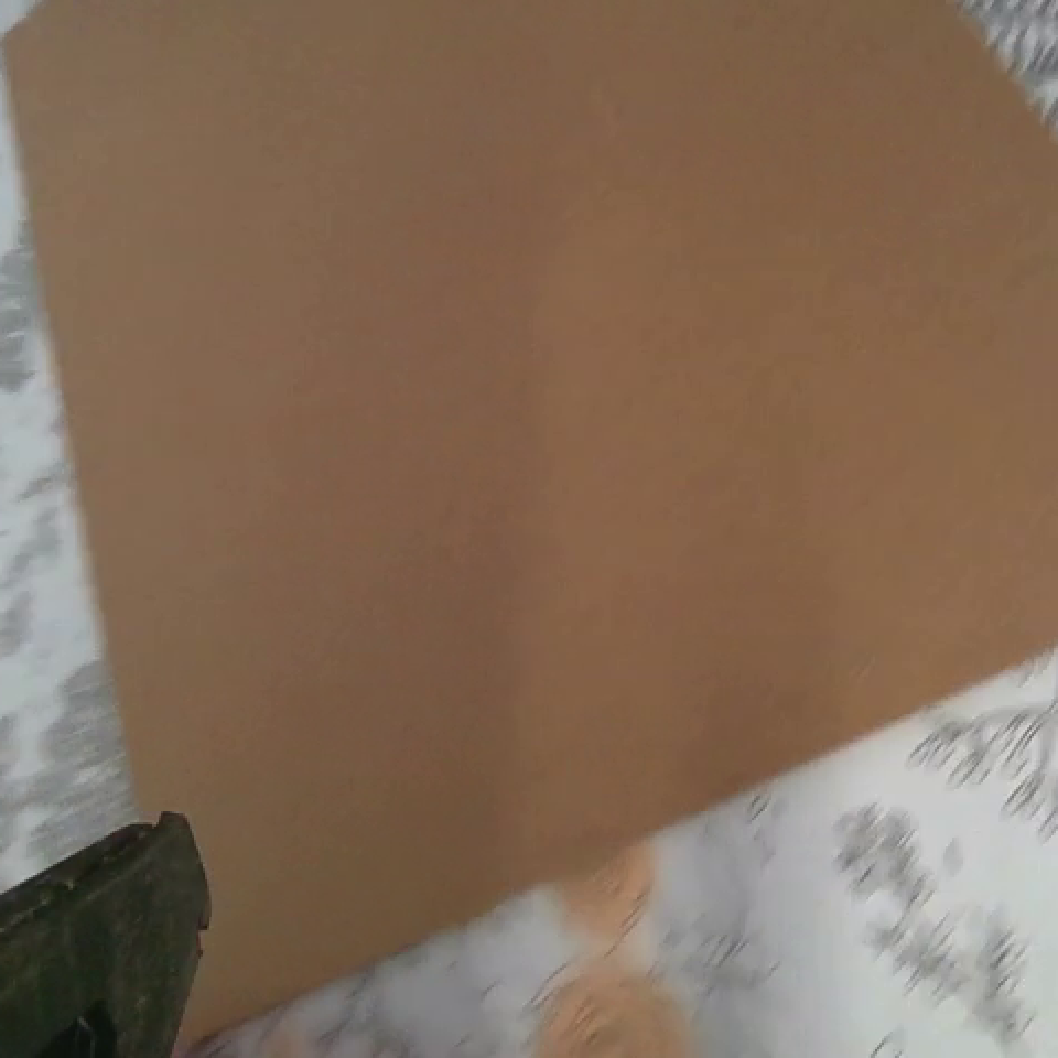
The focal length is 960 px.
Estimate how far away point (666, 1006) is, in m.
0.21
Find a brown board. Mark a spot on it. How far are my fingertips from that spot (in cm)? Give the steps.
Where the fingertips would meet: pixel (642, 871), depth ≈ 9.5 cm
Brown board: pixel (655, 397), depth ≈ 24.6 cm
Forward = object depth − fingertip depth = 24.6 − 9.5 = 15.1 cm
Right of the fingertips ≈ 0.6 cm
Down from the fingertips ≈ -6.7 cm
Total distance = √(forward² + right² + down²) = √(15.1² + 0.6² + (-6.7)²) = 16.5 cm
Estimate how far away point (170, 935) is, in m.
0.09
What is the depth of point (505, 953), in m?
0.23
